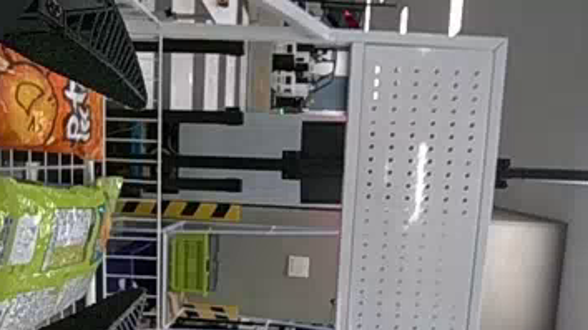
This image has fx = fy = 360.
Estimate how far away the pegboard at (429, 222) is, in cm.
46.7
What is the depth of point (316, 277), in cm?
220.6
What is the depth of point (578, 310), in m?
1.959
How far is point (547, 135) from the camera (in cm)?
227.3
